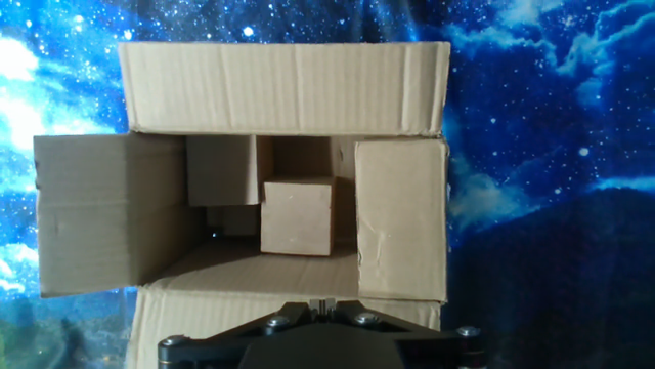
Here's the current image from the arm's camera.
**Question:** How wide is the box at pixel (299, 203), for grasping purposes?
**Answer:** 5.8 cm

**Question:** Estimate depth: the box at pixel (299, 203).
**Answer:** 37.4 cm

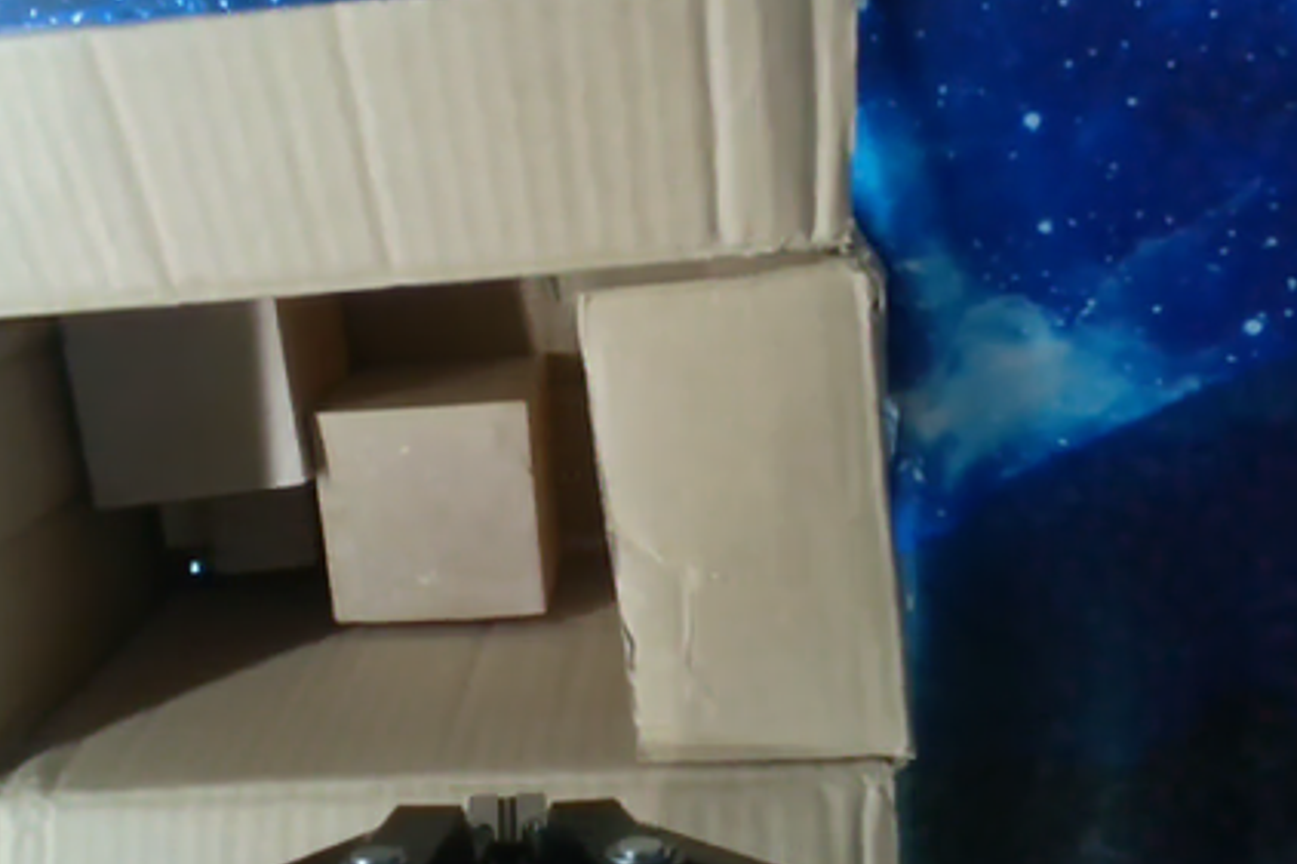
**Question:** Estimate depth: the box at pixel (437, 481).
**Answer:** 36.0 cm

